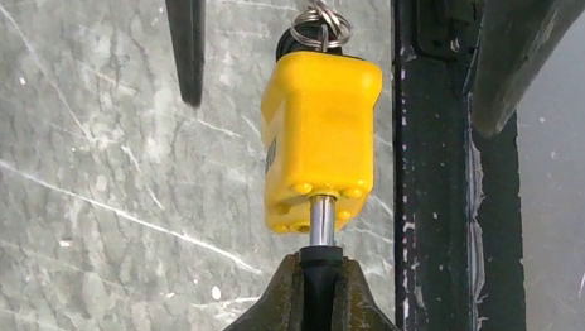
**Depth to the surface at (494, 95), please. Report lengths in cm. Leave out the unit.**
16.2

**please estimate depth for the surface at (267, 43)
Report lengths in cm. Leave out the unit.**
40.1

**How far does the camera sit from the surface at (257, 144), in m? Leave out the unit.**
0.385

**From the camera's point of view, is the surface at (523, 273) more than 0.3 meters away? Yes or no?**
yes

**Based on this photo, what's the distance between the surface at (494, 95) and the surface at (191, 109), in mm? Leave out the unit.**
248

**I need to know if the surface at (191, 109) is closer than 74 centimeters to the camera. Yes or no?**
yes

